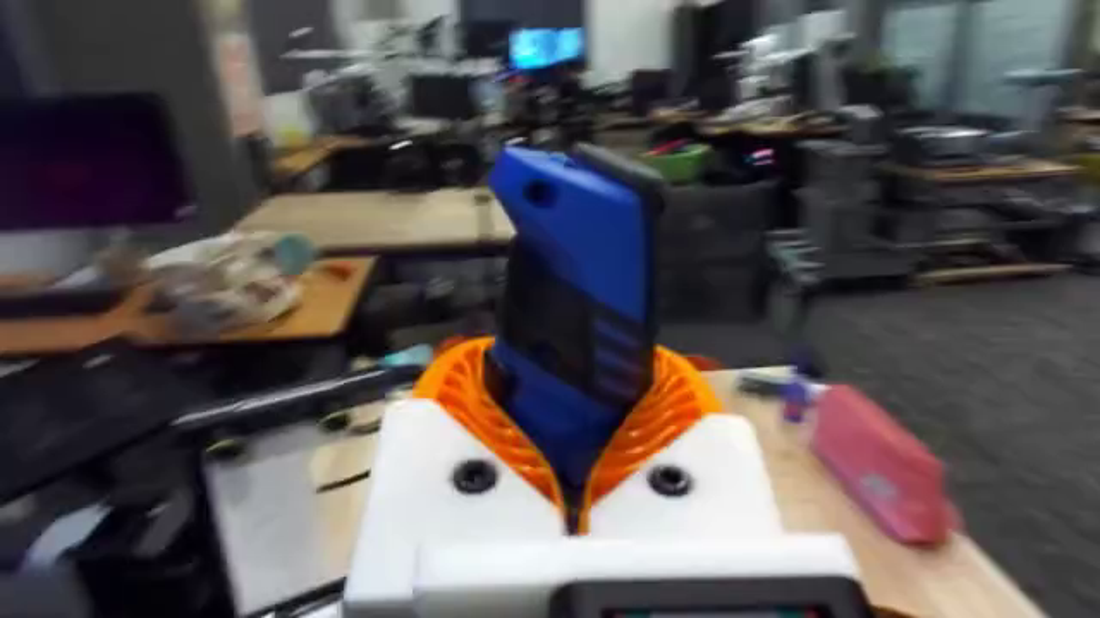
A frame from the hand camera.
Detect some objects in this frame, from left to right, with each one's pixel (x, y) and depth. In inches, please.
- black computer monitor: [109, 160], 60.2 in
- wooden table: [329, 301], 58.4 in
- black computer monitor: [430, 95], 174.6 in
- wooden table: [442, 220], 88.0 in
- black computer monitor: [480, 38], 201.1 in
- black computer monitor: [530, 48], 210.0 in
- green bowl: [686, 165], 90.0 in
- wooden table: [794, 126], 174.3 in
- black computer monitor: [803, 78], 184.4 in
- red pencil case: [884, 467], 27.9 in
- wooden table: [1025, 169], 161.3 in

